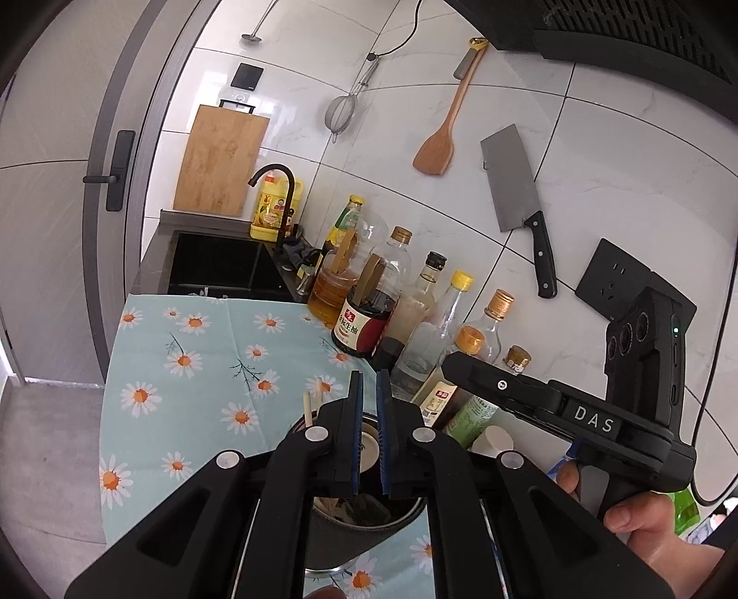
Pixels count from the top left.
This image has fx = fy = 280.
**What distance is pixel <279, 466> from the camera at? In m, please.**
0.064 meters

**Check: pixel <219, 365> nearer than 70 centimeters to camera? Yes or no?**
yes

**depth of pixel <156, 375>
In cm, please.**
31.5 centimeters

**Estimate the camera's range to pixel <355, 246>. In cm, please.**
58.3 centimeters

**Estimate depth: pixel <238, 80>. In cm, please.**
60.9 centimeters

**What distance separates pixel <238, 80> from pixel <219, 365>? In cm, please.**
85.9 centimeters

